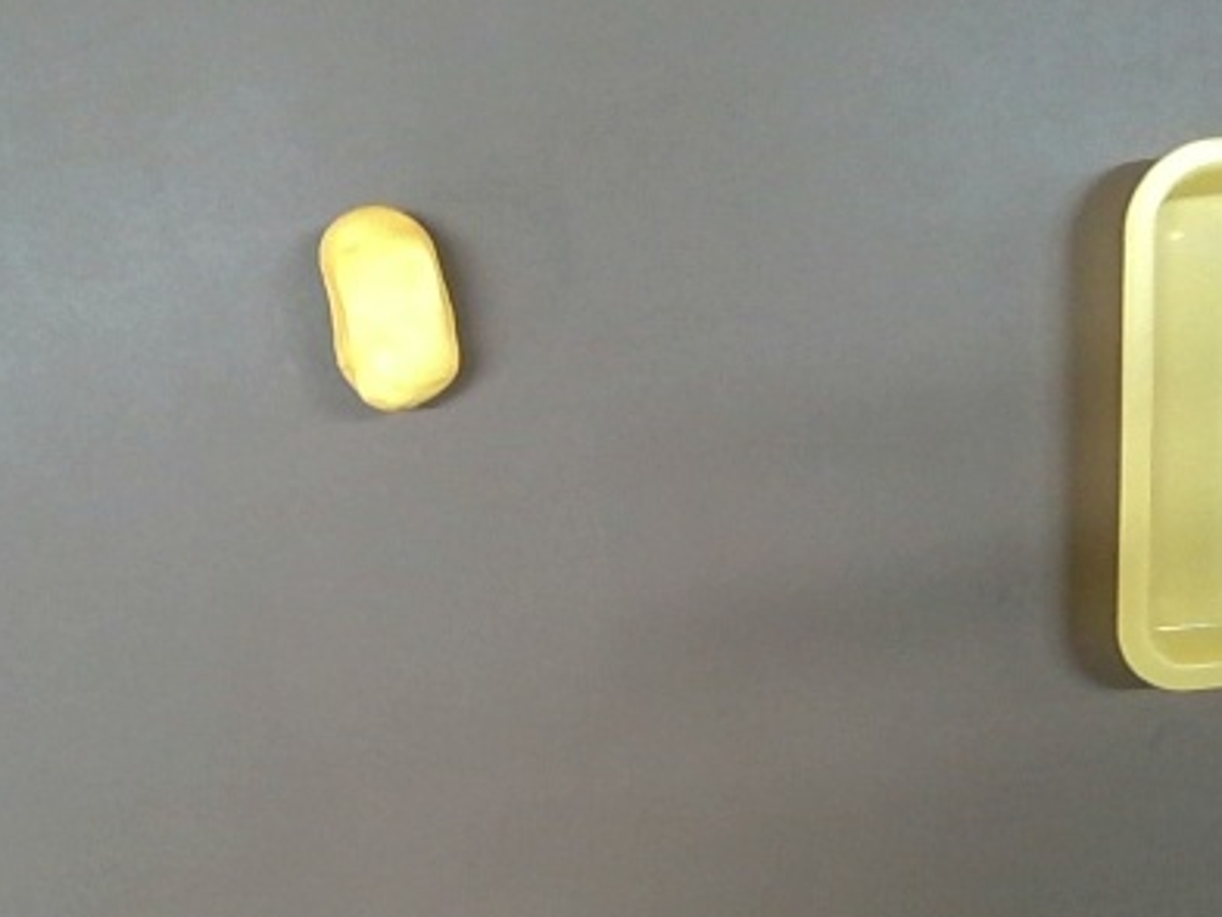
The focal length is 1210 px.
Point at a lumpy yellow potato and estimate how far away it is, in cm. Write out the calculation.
Pixel: (378, 257)
Edge pixels: (370, 205), (408, 408)
Apparent size = sqrt((408 - 370)**2 + (408 - 205)**2) = 207 px
Real size ~ 8.9 cm
Distance = focal length * real size / apparent size = 1210 * 8.9 / 207 = 52.0 cm
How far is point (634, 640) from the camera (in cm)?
62.3
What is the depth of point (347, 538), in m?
0.61
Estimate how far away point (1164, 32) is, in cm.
55.1
